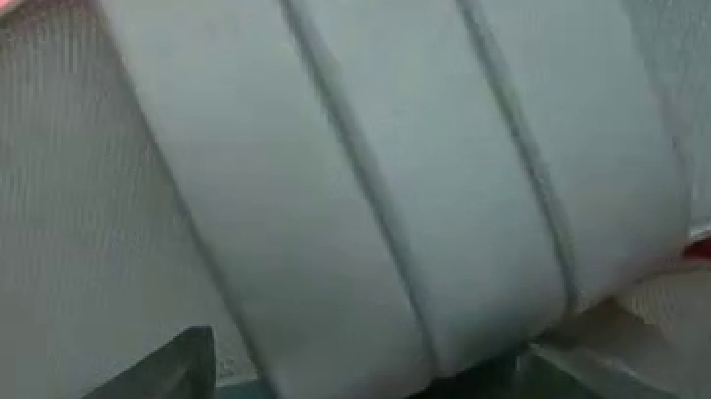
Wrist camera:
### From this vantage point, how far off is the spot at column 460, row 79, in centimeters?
10.2 centimeters.

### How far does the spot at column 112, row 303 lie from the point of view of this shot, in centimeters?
Roughly 12.9 centimeters from the viewpoint.

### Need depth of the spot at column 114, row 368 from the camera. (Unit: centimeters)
Its depth is about 13.0 centimeters.

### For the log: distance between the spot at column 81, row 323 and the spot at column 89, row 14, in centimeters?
approx 6.3 centimeters

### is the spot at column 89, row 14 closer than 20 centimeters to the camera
Yes.

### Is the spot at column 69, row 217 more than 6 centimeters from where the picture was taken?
Yes.

